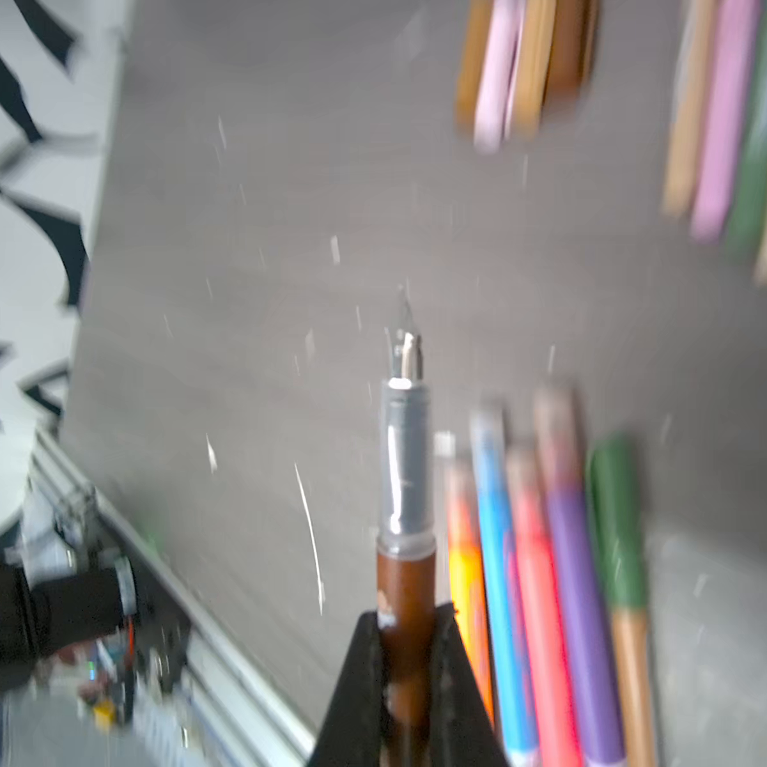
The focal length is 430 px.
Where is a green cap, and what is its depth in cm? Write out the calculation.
Pixel: (612, 459)
Opposite edges: (591, 524), (638, 520)
Apparent size = √((638 - 591)² + (524 - 520)²) = 47 px
Real size ≈ 1.7 cm
Depth = focal length · real size / apparent size = 430 · 1.7 / 47 = 15.6 cm
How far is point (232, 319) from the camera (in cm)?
32.7
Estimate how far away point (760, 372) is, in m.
0.14
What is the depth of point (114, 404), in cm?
43.8
